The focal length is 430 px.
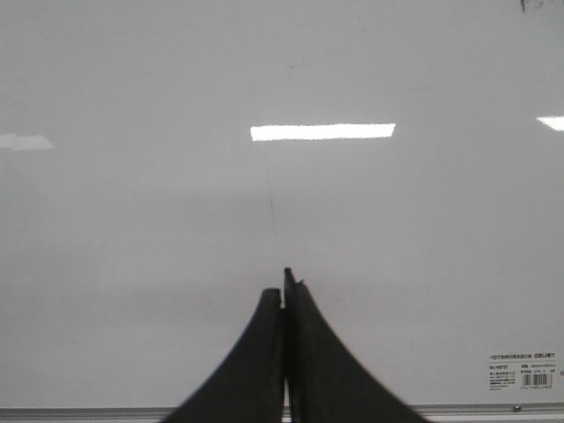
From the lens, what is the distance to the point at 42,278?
1.065 feet

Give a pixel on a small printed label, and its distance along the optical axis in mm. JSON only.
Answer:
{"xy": [521, 369], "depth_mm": 324}

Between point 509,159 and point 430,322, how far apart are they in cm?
13.1

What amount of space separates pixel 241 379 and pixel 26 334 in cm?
32.3

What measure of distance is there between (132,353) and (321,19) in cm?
27.9

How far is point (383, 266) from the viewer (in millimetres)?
317

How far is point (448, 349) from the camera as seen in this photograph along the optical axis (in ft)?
1.06

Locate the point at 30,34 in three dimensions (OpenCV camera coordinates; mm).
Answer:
(-177, -118, 311)

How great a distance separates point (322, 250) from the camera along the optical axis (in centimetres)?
31.6

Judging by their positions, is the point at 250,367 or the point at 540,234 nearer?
the point at 250,367

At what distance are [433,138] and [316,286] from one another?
0.14 meters

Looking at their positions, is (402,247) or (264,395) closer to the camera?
(264,395)

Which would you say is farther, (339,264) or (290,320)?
(339,264)

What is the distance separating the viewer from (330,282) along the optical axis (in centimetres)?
31.8

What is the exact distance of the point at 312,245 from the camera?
0.32 metres

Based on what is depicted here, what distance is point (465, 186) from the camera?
0.31 metres

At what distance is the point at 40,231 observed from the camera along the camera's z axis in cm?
32.2

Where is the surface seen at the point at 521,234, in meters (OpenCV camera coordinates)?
(0.174, 0.024, 0.314)
